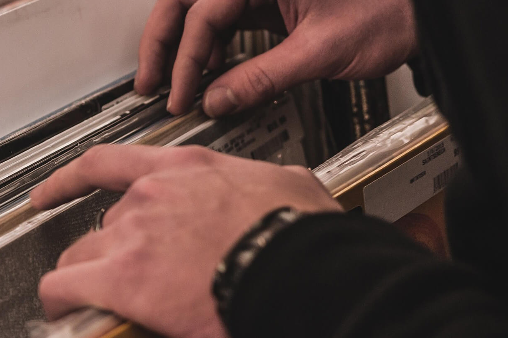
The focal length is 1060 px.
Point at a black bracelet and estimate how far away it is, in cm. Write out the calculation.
Pixel: (246, 255)
Edges: (216, 306), (283, 206)
Apparent span = √((283 − 216)² + (306 − 206)²) = 120 px
Physical span ≈ 5.8 cm
Distance = focal length × physical span / apparent span = 1060 × 5.8 / 120 = 51.2 cm
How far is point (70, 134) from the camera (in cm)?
70.2
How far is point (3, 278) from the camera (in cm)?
60.2
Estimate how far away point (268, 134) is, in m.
0.778
